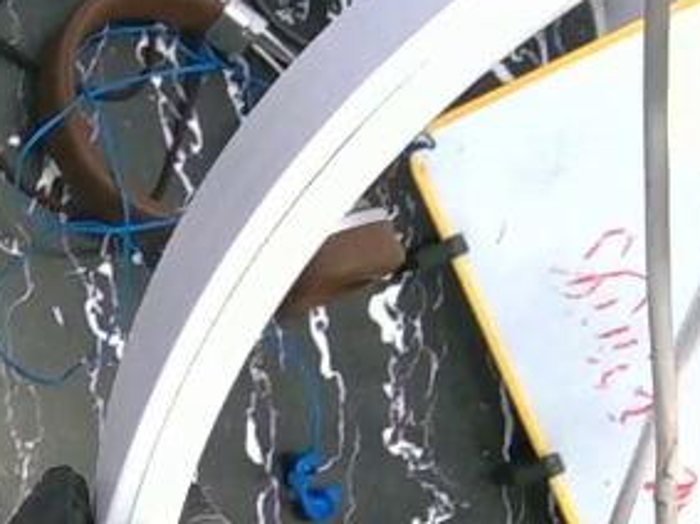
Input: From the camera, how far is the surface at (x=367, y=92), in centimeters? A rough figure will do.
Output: 10 centimeters
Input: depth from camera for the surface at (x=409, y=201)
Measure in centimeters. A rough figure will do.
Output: 71 centimeters
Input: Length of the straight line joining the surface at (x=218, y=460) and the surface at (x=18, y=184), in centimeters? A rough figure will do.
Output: 18 centimeters
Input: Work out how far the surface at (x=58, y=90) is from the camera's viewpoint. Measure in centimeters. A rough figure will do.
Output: 54 centimeters
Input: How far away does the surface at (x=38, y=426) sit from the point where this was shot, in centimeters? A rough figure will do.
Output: 52 centimeters
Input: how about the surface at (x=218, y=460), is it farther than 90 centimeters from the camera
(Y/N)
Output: N
